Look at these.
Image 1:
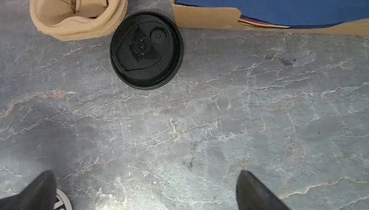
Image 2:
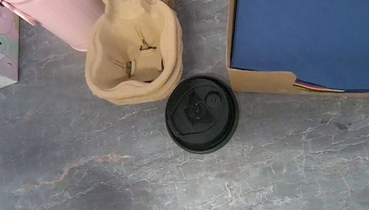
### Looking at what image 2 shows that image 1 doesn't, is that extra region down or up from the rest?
up

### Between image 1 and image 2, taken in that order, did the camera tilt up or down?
up

